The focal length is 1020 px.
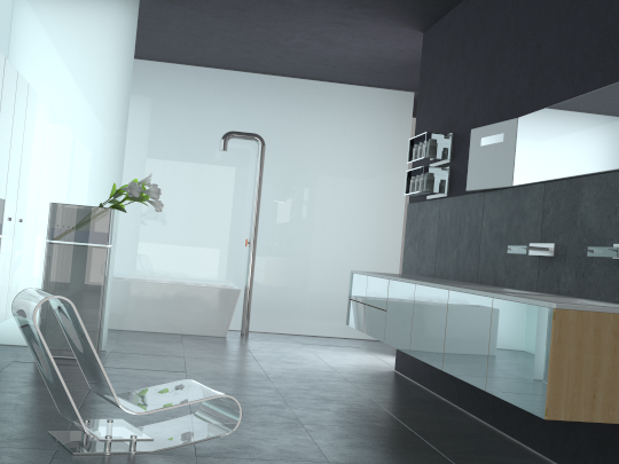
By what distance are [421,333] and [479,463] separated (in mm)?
1209

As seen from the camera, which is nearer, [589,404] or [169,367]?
[589,404]

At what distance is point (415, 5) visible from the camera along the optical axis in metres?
10.1

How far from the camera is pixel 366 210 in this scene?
15129 mm

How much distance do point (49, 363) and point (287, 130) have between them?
31.5 ft

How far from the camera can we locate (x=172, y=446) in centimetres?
595

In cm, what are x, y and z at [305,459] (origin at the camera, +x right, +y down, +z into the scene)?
(-2, 135, 603)

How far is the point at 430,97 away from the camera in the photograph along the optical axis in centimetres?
1074

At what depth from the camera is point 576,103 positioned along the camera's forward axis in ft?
21.6

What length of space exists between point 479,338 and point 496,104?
10.1 ft

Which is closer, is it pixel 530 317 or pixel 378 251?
pixel 530 317

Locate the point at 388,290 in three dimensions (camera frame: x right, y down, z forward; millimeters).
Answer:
(659, 489, 8483)

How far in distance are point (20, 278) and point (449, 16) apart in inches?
204

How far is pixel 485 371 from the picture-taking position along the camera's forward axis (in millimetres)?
5734

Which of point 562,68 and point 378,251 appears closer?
point 562,68

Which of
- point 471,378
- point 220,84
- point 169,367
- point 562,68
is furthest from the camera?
point 220,84

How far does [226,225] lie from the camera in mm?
14849

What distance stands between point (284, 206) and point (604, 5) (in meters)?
8.97

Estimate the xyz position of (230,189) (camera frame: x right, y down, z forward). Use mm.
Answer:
(-1134, -618, 14866)

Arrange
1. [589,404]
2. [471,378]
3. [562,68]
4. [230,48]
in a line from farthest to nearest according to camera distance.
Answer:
[230,48] → [562,68] → [471,378] → [589,404]

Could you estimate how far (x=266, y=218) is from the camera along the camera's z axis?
49.0ft

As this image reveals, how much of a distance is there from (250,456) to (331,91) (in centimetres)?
970

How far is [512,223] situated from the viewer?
302 inches
